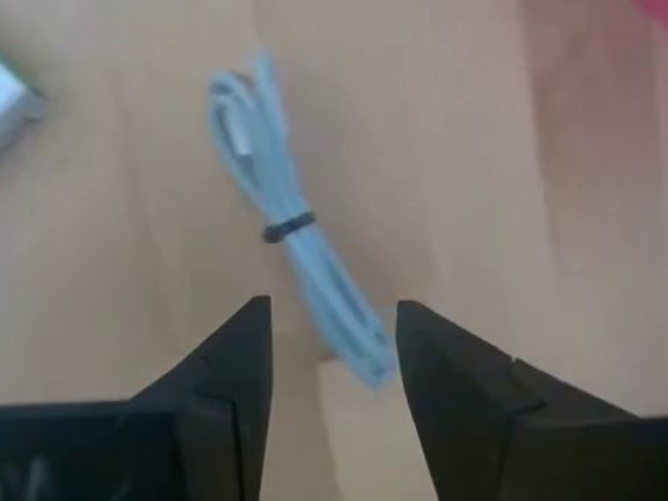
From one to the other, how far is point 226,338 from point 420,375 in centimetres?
3.6

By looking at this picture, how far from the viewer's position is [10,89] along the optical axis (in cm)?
12.4

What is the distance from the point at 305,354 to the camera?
16.3 centimetres

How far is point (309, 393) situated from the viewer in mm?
164

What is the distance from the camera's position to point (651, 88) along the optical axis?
0.590ft

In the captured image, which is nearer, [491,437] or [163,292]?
[491,437]

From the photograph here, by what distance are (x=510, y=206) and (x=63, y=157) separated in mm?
159

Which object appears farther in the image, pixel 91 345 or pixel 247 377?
pixel 91 345

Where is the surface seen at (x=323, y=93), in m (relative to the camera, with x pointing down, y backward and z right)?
(-0.055, -0.157, -0.004)

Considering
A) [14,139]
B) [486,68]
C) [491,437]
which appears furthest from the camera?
[486,68]

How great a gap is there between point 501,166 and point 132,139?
13.2 centimetres

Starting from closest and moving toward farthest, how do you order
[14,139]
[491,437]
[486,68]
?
[491,437]
[14,139]
[486,68]

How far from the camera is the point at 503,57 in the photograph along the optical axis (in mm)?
168

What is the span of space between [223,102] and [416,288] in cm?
9.4

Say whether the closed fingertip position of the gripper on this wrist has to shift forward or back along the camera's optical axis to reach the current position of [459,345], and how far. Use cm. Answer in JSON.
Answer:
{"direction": "back", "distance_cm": 2.8}

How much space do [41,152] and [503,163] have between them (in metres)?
0.162

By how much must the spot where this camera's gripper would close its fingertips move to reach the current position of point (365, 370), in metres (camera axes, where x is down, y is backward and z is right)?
(0.021, -0.036, 0.009)

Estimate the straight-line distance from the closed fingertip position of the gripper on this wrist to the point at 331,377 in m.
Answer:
0.062

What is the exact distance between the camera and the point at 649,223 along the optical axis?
18.4cm

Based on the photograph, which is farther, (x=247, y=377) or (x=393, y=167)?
(x=393, y=167)

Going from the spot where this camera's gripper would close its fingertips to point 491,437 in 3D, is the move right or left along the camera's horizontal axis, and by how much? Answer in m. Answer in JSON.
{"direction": "right", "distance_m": 0.021}

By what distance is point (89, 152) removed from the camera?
0.144m

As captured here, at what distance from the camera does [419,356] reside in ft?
0.278

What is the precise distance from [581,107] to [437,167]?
6.0cm

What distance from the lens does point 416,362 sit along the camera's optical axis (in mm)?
86

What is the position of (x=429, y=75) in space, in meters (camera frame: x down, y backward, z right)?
(-0.062, -0.163, 0.034)

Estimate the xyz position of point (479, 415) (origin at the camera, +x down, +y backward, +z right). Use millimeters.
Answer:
(24, -68, 21)
